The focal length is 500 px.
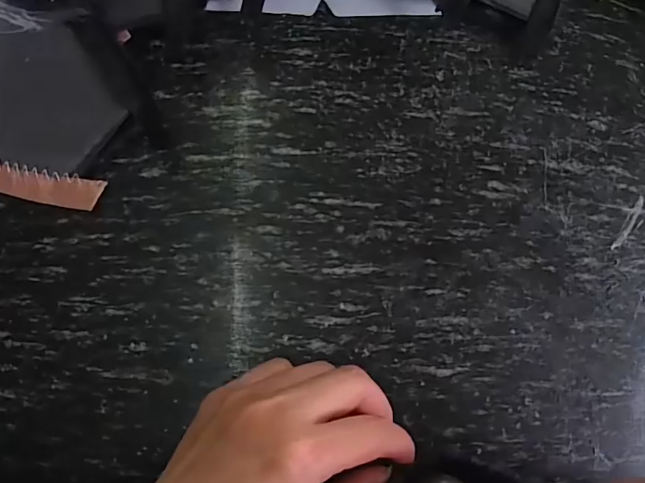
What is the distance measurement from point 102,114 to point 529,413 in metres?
0.27

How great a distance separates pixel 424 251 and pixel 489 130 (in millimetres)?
81

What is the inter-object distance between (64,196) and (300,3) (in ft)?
0.57

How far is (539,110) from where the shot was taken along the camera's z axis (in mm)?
264

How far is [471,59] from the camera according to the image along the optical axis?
26.9cm

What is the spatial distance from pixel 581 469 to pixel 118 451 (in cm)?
25.4

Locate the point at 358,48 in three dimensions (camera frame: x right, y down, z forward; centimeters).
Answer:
(2.1, -11.1, 26.8)

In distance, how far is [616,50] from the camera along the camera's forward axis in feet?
0.91

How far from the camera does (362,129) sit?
259 mm

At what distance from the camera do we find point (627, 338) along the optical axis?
242 mm

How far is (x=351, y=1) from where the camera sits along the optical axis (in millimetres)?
273

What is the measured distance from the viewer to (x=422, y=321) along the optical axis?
240 mm

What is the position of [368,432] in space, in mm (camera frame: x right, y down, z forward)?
(18, 73, 179)

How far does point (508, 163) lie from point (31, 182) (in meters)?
0.26

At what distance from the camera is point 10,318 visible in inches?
9.30

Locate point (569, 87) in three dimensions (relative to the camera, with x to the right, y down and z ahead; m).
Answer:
(0.151, -0.100, 0.269)

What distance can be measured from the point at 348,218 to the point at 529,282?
0.10 metres

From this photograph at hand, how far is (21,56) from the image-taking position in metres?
0.23
